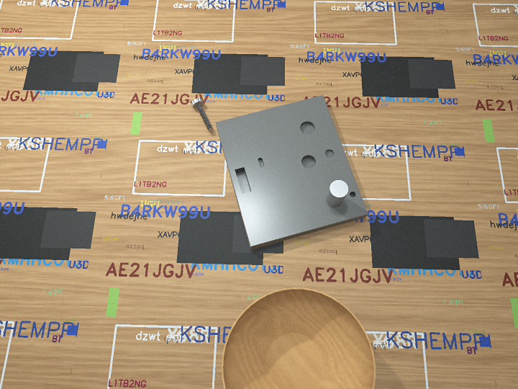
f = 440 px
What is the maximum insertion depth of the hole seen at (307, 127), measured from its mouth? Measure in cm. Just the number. 0.6
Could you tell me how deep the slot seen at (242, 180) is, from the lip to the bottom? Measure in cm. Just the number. 1.3
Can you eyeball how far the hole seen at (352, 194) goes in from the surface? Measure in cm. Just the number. 0.9
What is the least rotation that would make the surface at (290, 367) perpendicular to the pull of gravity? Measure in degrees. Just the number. 0
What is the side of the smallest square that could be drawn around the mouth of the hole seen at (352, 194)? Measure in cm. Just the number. 0.7
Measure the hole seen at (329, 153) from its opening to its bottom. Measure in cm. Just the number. 0.4
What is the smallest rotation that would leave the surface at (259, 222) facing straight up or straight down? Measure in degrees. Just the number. 0
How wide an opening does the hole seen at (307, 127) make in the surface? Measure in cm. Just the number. 1.7
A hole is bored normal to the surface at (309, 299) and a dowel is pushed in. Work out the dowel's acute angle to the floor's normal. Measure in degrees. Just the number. 59
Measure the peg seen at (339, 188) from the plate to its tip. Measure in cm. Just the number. 3.3
